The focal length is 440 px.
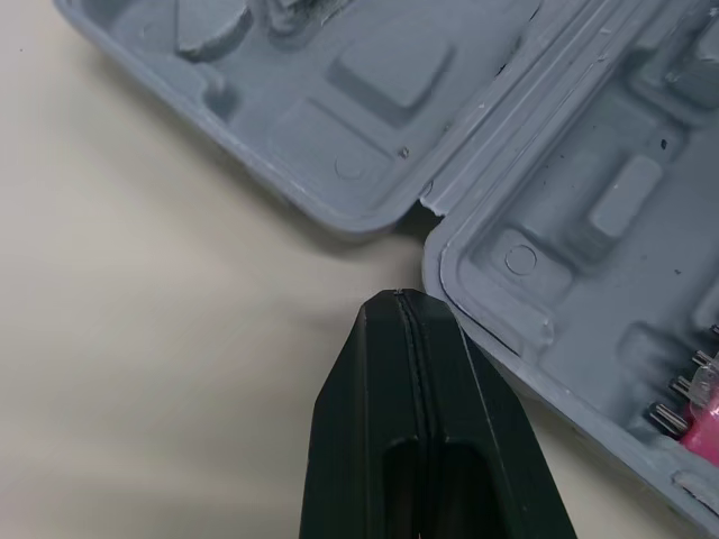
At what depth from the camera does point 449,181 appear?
0.355 ft

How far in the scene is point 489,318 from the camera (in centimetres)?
9.9

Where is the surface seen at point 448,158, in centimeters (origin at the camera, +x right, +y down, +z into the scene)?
(2.2, -2.8, 11.0)

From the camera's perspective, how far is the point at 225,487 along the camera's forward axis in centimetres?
10.0

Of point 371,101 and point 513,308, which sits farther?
point 371,101

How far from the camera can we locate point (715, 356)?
10.0 centimetres

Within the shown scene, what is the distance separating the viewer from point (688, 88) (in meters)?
0.117

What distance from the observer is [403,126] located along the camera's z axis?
0.122 meters

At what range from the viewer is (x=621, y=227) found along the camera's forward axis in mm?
109

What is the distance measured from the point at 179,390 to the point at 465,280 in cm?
7.3

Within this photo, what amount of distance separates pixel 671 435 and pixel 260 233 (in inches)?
4.23

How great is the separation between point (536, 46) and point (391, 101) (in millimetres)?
40

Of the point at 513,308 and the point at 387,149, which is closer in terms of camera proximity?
the point at 513,308

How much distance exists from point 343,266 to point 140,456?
0.066 metres

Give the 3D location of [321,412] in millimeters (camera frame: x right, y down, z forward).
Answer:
(-5, 20, 63)

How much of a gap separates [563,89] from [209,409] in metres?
0.116

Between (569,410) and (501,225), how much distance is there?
1.78 inches

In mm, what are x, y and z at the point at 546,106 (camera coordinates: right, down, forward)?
(46, -40, 108)

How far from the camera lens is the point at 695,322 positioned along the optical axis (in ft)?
0.340

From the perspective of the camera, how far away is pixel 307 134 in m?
0.122
